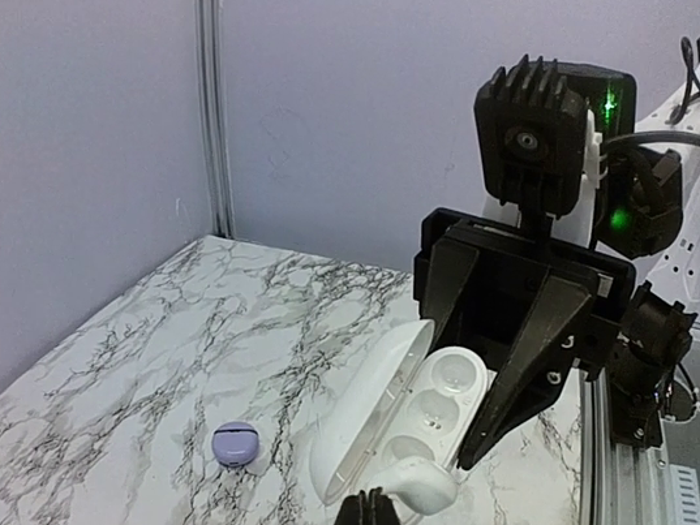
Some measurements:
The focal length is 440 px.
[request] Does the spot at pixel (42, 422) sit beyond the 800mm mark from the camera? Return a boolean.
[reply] False
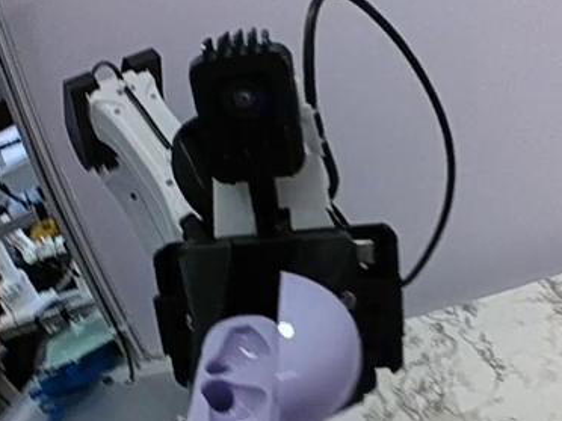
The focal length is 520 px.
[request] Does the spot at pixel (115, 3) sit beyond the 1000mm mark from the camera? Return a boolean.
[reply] False
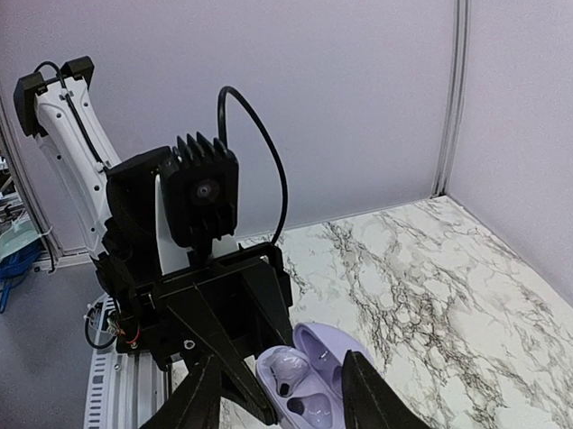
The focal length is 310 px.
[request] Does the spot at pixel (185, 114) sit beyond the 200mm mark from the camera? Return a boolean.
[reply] True
